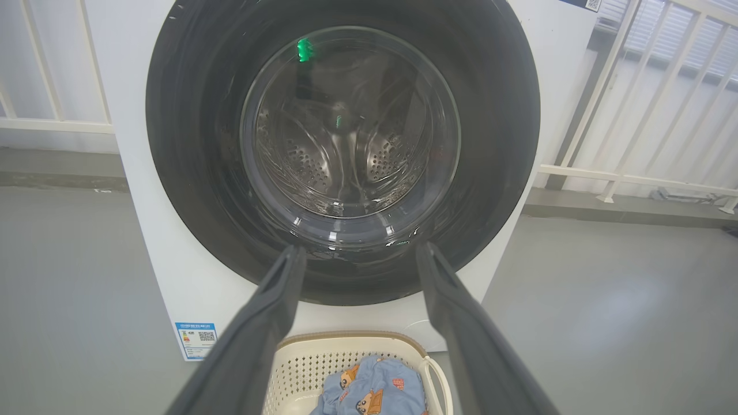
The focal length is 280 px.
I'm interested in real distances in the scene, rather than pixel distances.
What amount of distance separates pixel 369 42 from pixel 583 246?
1263mm

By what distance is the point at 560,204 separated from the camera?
1.35 m

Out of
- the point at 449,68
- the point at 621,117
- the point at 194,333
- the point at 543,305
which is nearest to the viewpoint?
the point at 449,68

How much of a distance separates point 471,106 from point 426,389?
17.33 inches

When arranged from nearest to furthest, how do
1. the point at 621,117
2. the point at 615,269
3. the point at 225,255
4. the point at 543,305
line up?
the point at 225,255, the point at 543,305, the point at 615,269, the point at 621,117

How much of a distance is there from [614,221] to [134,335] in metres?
1.87

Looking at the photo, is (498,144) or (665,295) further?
(665,295)

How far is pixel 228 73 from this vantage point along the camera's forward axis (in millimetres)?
307

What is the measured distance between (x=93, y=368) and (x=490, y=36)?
0.86 metres

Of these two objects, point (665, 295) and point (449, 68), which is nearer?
point (449, 68)

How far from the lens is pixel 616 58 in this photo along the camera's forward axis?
43.70 inches

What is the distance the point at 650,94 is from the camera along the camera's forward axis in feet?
3.81

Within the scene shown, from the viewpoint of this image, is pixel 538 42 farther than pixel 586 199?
No

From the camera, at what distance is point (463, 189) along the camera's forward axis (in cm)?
40.1

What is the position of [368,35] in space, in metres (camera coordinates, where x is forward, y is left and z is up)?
(0.315, 0.000, 0.185)

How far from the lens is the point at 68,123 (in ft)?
3.29

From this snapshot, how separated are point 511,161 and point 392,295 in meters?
0.27

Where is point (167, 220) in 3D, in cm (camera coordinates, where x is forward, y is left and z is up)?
(38.5, 27.6, -2.8)

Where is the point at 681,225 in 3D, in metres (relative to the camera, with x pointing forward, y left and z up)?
(1.295, -1.520, -0.119)

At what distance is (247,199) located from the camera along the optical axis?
1.271 ft

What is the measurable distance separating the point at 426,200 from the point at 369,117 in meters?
0.15

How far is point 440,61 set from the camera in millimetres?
323

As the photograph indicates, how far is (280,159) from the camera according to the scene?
0.41 metres
